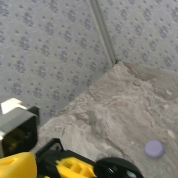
Could you tell me how far to the left or right the small lilac disc located at (153, 149) is from the fingers, in centimeters? Answer in JSON. Count left as positive. -> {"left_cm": -12.9}
Please report the distance between the lens and the small lilac disc located at (153, 149). I need it in centimeters. Answer in JSON. -> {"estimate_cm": 50.5}
